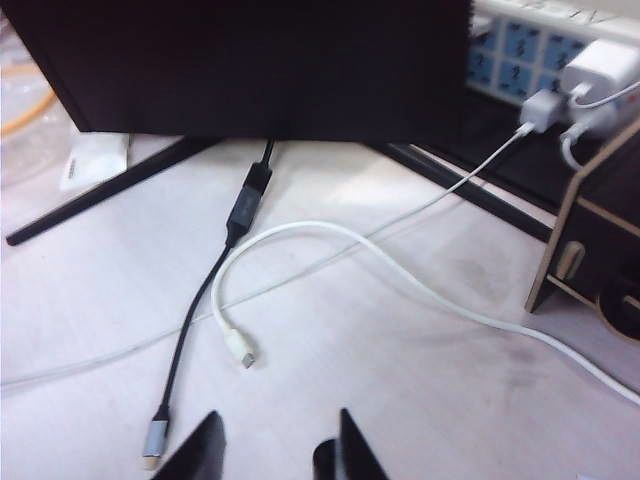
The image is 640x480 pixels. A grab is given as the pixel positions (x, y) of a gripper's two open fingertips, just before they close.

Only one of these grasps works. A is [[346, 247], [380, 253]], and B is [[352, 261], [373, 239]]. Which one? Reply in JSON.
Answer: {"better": "B", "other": "too_narrow"}

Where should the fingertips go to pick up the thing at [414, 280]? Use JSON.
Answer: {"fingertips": [[377, 276], [397, 252]]}

